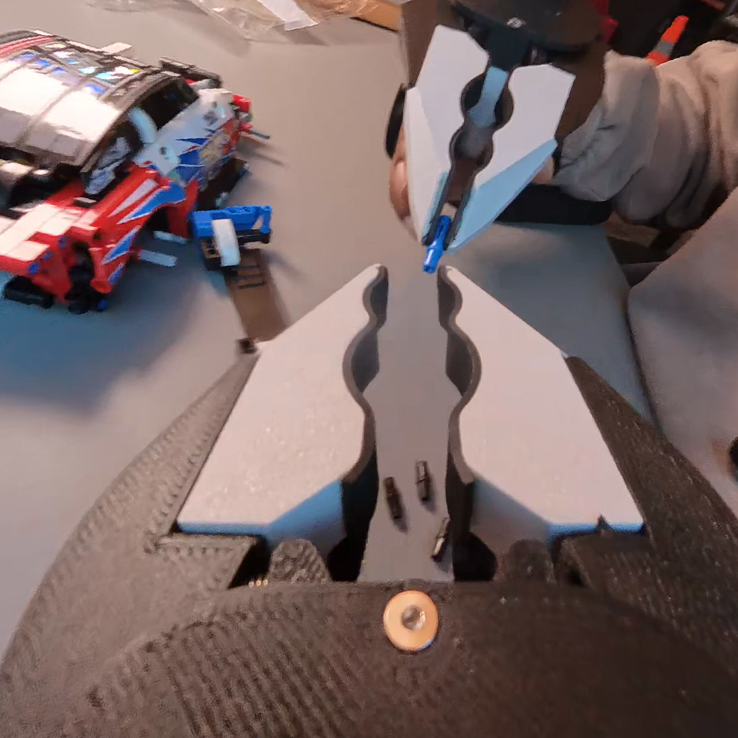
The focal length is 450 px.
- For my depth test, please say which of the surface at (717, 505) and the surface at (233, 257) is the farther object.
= surface at (233, 257)
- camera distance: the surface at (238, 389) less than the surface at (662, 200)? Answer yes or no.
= Yes.
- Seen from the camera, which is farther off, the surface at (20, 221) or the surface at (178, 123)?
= surface at (178, 123)
